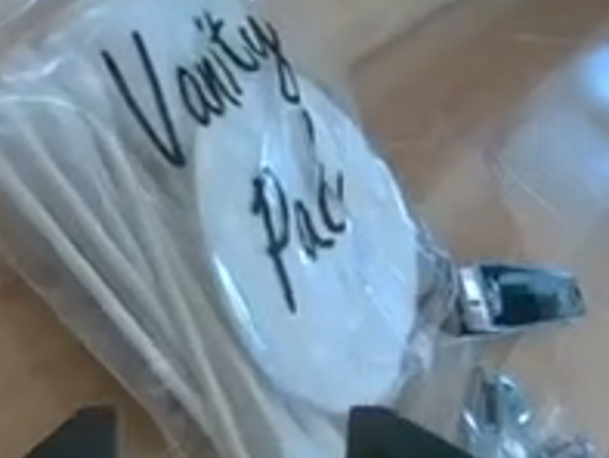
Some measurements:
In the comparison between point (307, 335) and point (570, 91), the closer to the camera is point (307, 335).
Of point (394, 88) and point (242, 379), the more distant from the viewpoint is point (394, 88).
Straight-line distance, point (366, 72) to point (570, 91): 4.9 inches.
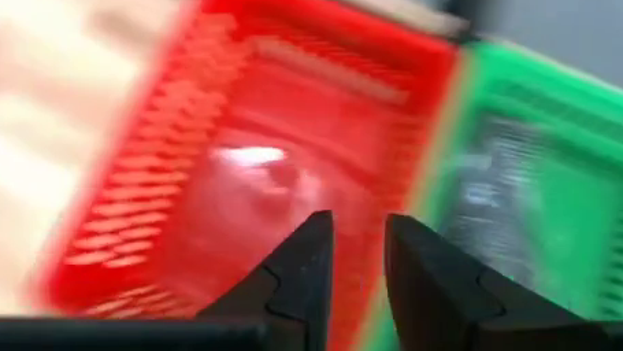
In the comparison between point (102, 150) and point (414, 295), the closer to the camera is point (414, 295).
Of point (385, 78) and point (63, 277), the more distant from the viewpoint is point (385, 78).
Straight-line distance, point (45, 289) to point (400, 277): 5.2 inches.
